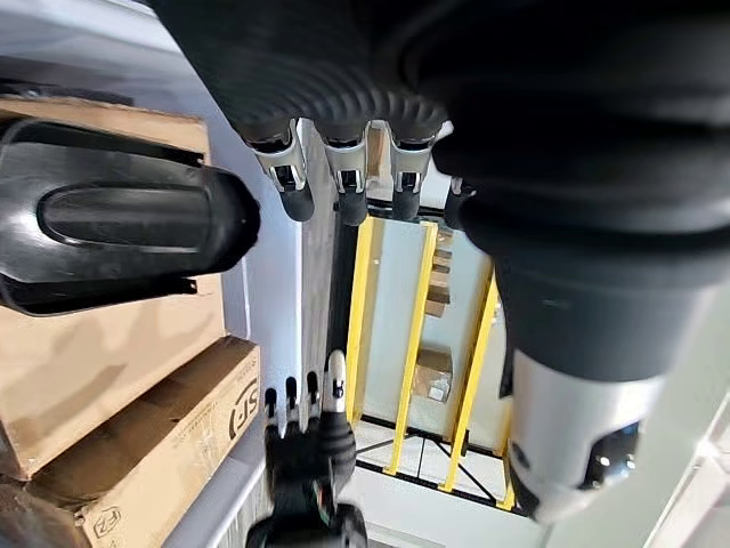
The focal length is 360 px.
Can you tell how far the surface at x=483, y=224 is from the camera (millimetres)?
64
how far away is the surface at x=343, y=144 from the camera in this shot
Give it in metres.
0.149
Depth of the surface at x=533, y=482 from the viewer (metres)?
0.076
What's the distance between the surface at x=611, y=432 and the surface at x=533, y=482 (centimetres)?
2.1
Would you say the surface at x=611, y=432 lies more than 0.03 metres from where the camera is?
Yep.
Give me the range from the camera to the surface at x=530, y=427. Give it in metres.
0.073
